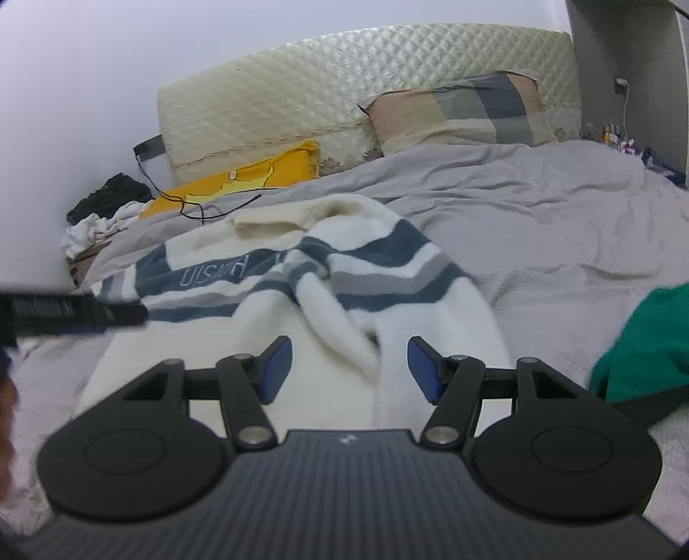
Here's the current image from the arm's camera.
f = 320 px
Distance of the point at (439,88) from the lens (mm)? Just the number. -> 954
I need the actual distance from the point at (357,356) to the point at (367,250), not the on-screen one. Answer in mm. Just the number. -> 249
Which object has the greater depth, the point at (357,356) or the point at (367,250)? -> point at (367,250)
